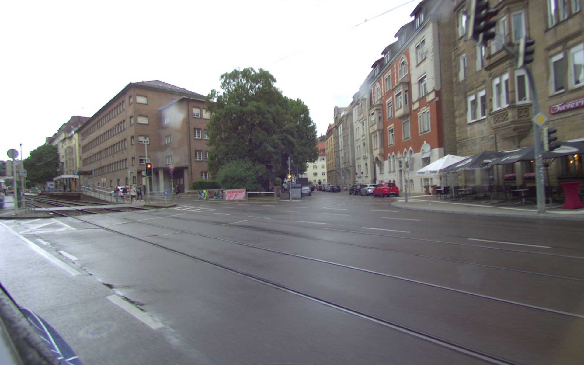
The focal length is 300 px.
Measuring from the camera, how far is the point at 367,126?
50.2 metres

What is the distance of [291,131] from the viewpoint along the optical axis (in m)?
38.1

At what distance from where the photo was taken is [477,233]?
25.2ft

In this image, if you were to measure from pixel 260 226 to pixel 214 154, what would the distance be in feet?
80.8

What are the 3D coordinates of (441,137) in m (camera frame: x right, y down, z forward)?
(14.34, -4.00, 28.20)

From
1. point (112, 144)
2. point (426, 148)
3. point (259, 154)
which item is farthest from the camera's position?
point (112, 144)

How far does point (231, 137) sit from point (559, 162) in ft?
95.2

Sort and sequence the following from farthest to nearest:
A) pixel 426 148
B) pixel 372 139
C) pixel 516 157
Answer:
pixel 372 139
pixel 426 148
pixel 516 157

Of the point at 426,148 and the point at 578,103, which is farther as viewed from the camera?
the point at 426,148

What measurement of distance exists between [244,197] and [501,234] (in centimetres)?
2160

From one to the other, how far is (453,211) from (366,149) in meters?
39.1

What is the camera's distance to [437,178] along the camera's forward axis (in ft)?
93.4

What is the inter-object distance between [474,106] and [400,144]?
493 inches

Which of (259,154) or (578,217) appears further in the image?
(259,154)

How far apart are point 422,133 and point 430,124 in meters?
1.92

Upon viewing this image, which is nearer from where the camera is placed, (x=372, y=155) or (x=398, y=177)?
(x=398, y=177)

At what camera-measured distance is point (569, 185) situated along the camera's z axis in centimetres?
1282

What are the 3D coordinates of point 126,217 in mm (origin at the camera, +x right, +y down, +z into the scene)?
(-7821, 1721, 14781)

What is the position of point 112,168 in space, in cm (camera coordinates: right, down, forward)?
(-3485, -242, 6038)

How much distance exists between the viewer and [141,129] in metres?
50.7

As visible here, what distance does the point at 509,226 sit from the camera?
8.63m

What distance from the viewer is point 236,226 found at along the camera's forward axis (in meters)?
10.4

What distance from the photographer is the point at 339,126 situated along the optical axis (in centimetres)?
7358
